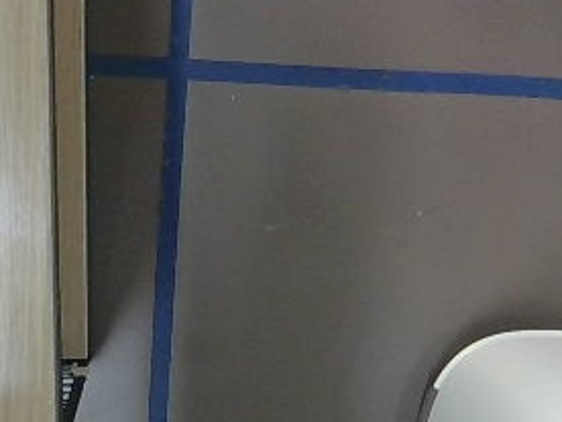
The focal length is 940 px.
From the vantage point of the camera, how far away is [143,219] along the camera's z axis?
1.531ft

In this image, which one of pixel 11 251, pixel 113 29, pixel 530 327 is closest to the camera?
pixel 11 251

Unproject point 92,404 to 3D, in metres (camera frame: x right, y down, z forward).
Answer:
(-0.095, 0.098, 0.465)

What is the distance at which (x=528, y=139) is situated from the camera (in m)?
0.495

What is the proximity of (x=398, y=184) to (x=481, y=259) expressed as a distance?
5.8cm

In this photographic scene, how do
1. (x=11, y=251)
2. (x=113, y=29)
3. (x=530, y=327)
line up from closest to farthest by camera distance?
(x=11, y=251) → (x=113, y=29) → (x=530, y=327)

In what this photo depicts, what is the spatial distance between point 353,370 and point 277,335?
4.3 centimetres

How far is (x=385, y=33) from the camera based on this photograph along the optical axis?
48.3 cm

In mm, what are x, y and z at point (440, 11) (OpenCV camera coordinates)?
(77, -97, 487)

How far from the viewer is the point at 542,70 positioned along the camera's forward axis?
0.495 m

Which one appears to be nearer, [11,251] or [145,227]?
[11,251]

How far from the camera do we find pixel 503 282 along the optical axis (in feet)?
1.624

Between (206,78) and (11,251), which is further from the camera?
(206,78)

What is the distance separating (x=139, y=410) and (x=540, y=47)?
0.882ft

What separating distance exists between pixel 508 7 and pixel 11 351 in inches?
11.57

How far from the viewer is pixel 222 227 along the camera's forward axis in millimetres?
474

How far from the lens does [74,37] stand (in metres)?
0.416

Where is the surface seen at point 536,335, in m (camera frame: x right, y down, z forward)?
(0.128, 0.063, 0.491)

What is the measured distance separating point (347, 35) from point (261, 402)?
18.7 cm

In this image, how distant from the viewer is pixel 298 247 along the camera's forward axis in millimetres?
480

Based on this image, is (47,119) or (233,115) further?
(233,115)

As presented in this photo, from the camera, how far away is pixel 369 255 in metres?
0.485

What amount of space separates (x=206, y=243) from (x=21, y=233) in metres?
0.123
